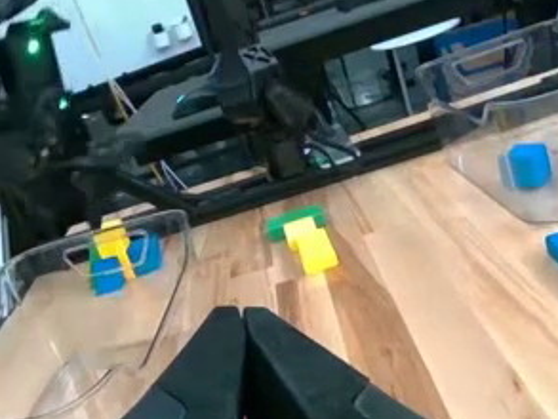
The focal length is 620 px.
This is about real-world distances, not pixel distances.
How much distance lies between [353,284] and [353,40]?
0.69 meters

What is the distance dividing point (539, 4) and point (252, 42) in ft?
7.15

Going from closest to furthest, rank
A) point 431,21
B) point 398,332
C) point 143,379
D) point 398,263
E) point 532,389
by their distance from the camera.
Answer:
point 532,389 < point 398,332 < point 143,379 < point 398,263 < point 431,21

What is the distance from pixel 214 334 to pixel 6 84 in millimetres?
528

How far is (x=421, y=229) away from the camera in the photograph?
0.58 m

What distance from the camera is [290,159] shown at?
76.5 centimetres

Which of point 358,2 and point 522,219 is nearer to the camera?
point 522,219

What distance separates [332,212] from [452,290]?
0.23 m

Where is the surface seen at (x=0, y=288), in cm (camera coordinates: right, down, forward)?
(-33.7, 9.6, 71.1)

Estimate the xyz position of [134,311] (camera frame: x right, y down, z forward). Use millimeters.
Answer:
(-143, 100, 595)

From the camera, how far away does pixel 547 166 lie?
50.8 cm

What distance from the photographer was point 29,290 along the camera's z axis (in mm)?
745

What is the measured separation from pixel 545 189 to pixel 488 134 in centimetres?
6.3

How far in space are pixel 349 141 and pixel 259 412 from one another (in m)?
0.75

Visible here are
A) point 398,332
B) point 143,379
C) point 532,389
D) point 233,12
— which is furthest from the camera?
point 233,12

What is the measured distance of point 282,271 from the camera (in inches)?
22.90

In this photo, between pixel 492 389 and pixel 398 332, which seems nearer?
pixel 492 389

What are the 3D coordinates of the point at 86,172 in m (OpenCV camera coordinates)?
(-0.193, -0.037, 0.602)

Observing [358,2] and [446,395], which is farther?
[358,2]

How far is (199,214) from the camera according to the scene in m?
0.78

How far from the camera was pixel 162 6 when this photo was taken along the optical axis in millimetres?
2929

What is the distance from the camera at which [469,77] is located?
701 millimetres

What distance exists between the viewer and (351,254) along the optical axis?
57.5 centimetres
